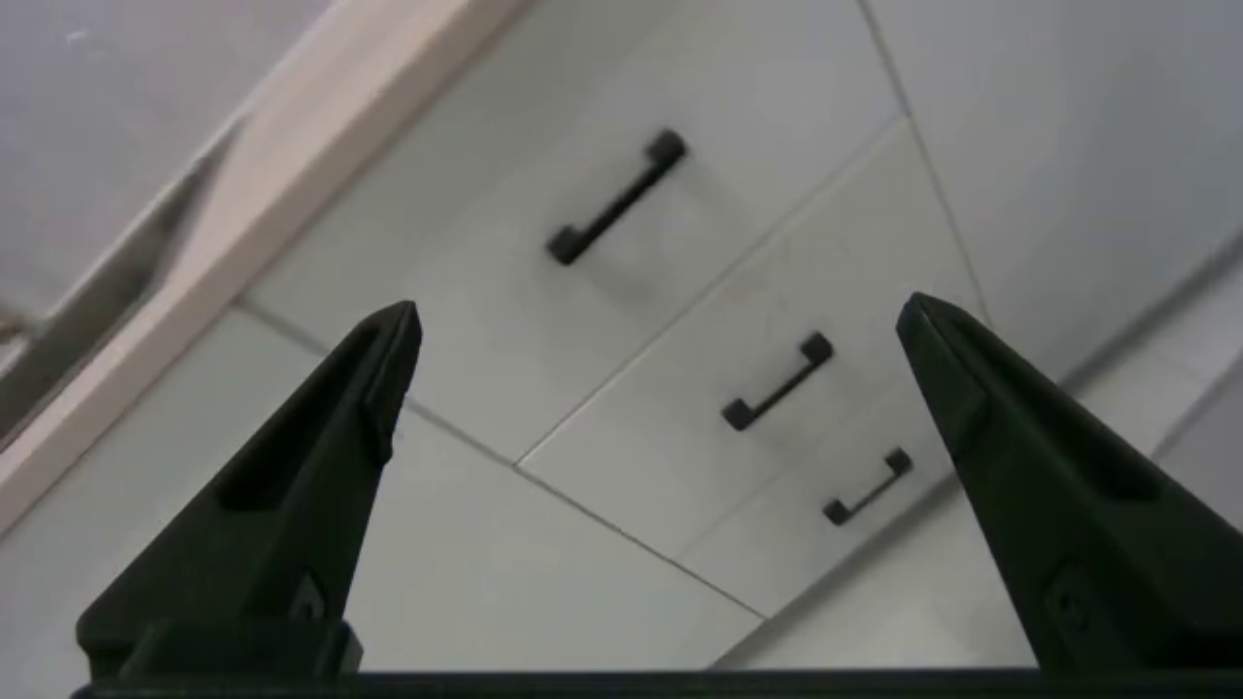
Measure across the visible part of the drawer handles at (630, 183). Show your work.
True size ≈ 10.1 cm
Edge pixels: (554, 257), (680, 136)
Size in pixels = √((680 − 554)² + (257 − 136)²) = 175 px
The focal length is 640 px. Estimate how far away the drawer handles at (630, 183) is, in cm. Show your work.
Distance from the camera = focal length × true size / size in pixels = 640 × 10.1 / 175 = 36.9 cm
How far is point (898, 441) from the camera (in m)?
0.591
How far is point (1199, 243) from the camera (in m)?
0.597
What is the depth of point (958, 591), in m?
0.702
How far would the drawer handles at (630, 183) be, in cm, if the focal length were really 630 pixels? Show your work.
Distance from the camera = focal length × true size / size in pixels = 630 × 10.1 / 175 = 36.4 cm
